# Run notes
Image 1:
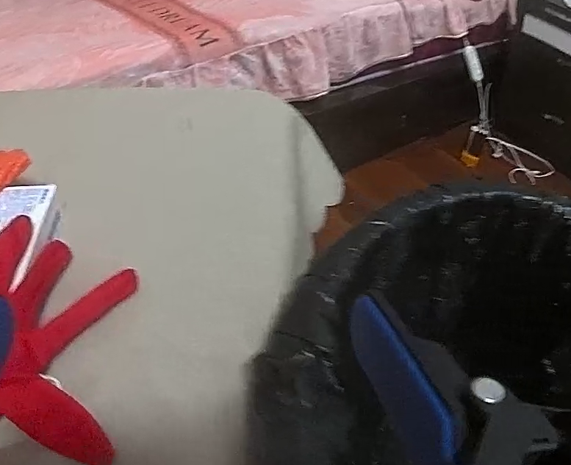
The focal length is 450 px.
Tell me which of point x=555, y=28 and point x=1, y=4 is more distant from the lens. point x=555, y=28
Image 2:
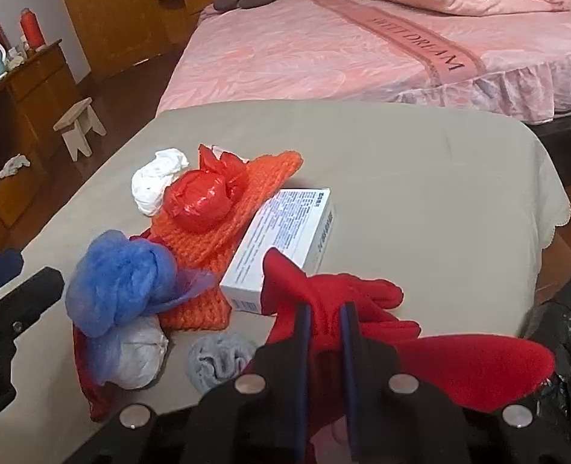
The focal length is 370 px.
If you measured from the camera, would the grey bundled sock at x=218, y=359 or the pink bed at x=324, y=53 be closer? the grey bundled sock
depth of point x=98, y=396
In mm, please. 224 mm
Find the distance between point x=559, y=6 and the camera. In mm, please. 807 mm
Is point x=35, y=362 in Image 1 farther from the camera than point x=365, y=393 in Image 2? yes
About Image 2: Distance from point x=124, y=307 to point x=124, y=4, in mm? 3852 mm
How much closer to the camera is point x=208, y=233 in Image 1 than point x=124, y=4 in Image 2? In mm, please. 2589 mm
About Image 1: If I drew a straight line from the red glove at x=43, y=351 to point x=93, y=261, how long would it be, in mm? 83 mm
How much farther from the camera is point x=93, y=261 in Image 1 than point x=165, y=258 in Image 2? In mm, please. 54 mm
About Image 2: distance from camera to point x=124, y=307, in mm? 208 mm
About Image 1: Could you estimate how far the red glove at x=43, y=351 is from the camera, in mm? 212 mm
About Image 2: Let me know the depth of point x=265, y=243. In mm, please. 266 mm
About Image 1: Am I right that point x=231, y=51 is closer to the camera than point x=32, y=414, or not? no
